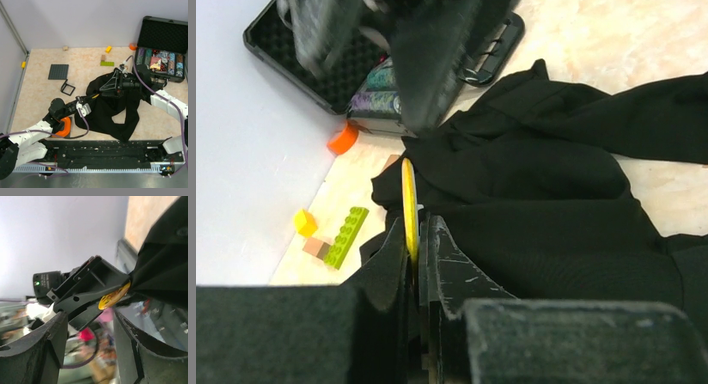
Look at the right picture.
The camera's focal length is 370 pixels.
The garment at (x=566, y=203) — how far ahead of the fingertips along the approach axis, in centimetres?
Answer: about 8.9 centimetres
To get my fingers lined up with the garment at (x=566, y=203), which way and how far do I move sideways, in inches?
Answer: right: 4.4 inches
